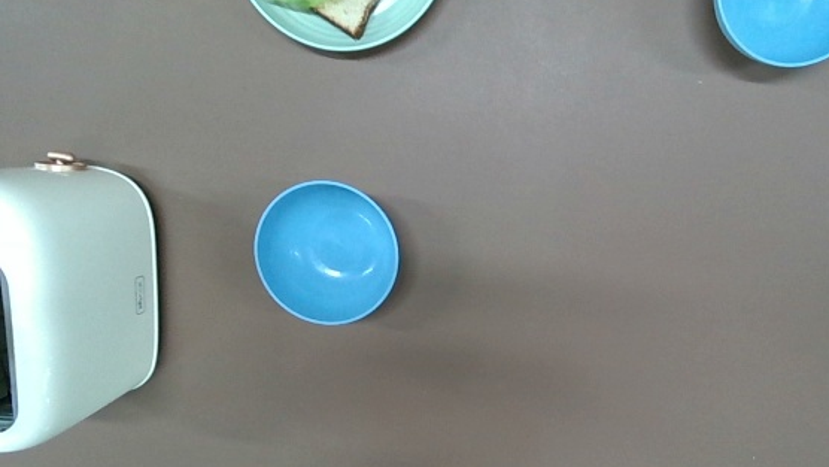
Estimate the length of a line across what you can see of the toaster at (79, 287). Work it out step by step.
True size ≈ 24.2 cm
Edges: (79, 160), (79, 421)
Apparent size = 421 − 160 = 261 px
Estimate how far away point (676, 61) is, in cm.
53.6
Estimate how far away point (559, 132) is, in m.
0.554
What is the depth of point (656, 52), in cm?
53.5
